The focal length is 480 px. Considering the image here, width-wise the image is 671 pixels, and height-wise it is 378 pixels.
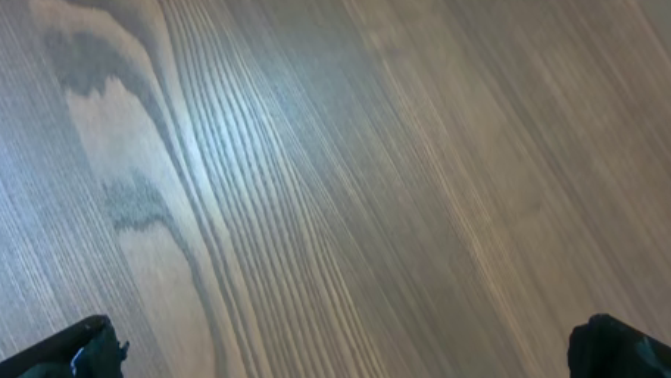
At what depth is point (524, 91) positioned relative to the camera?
0.509m

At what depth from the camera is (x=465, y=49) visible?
0.504 meters

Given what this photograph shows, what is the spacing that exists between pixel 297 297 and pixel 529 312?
0.219 meters

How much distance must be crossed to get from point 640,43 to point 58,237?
2.179 feet

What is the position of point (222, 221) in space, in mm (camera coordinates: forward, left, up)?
(398, 92, -26)

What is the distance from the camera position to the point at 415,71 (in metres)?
0.481

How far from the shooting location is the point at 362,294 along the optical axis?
16.13 inches

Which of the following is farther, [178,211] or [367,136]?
[367,136]

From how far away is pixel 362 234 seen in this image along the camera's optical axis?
0.424 metres

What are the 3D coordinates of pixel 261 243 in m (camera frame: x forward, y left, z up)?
(0.401, 0.061, -0.045)

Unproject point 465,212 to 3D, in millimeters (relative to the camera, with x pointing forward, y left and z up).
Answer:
(454, -125, -22)

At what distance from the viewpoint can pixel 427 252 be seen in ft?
1.423

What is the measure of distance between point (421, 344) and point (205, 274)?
0.625 feet

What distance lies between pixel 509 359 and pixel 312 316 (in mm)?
185

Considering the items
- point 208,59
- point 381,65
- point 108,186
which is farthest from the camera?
point 381,65

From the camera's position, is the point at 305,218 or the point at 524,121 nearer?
the point at 305,218

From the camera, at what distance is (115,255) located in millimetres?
373

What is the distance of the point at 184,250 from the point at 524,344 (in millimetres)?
311

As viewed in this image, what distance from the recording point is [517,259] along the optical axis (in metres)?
0.455

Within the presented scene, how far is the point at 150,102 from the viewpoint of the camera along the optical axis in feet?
1.344

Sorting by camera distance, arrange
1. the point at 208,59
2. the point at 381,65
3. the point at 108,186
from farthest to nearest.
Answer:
the point at 381,65, the point at 208,59, the point at 108,186

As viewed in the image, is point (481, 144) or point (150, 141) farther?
point (481, 144)

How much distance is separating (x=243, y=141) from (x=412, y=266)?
0.186m
